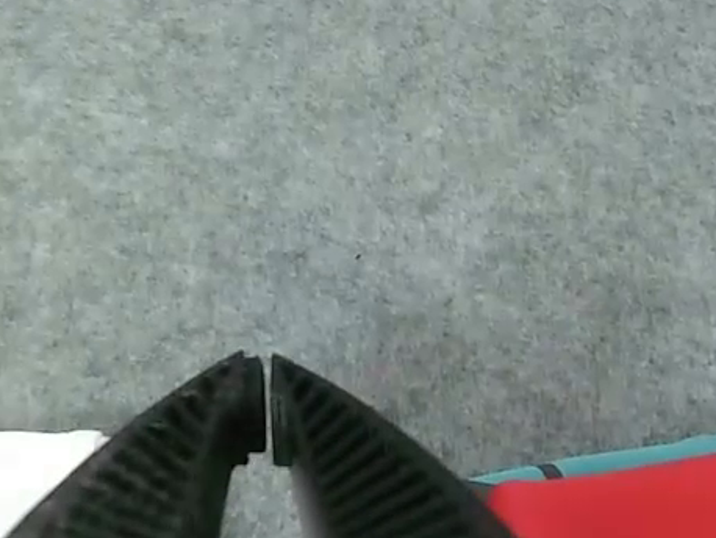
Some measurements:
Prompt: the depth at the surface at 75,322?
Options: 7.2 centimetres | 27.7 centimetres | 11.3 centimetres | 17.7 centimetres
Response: 17.7 centimetres

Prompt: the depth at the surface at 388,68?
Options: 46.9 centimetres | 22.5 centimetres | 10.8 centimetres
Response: 22.5 centimetres

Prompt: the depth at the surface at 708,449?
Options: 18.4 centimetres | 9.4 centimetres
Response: 18.4 centimetres

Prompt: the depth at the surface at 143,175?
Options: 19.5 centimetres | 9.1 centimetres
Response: 19.5 centimetres

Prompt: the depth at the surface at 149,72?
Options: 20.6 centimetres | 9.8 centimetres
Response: 20.6 centimetres

